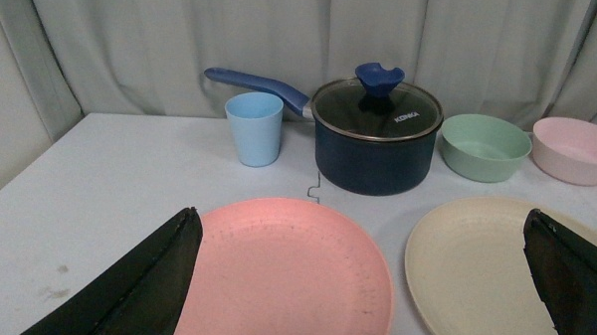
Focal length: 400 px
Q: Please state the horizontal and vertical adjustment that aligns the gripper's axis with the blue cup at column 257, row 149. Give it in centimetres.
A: 9.0 cm to the left, 22.2 cm down
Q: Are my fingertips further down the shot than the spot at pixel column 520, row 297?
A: no
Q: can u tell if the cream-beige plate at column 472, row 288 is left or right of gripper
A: right
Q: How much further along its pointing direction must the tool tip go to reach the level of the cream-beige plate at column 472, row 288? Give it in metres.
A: 0.174 m
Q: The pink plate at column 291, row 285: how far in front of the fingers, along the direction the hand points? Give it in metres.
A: 0.178 m
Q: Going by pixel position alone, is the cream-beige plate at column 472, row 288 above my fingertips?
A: no
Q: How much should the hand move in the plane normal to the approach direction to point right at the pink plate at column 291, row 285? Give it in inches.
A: 1.4 in to the left, 10.0 in down
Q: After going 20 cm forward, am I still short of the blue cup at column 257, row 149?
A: yes
